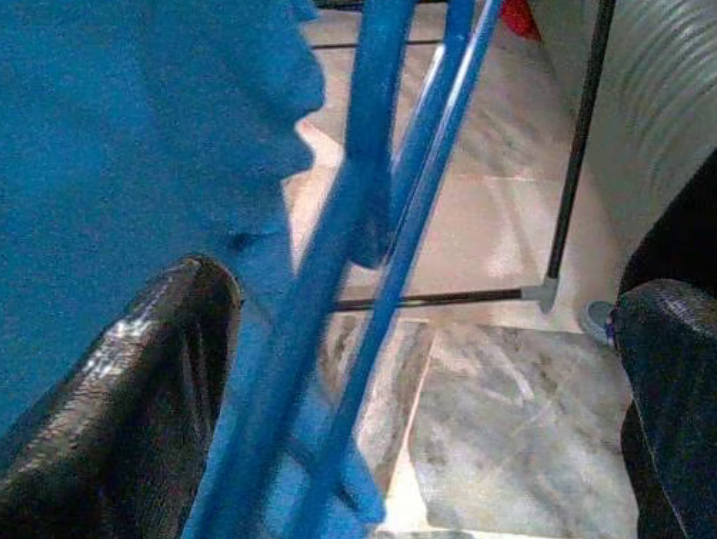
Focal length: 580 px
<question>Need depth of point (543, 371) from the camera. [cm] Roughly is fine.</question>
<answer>83 centimeters.</answer>
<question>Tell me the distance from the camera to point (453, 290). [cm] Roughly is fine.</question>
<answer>91 centimeters.</answer>
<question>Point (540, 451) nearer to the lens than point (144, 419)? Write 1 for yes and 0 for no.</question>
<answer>0</answer>
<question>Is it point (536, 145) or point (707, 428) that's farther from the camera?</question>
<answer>Point (536, 145).</answer>
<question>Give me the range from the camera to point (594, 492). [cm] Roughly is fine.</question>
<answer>74 centimeters.</answer>
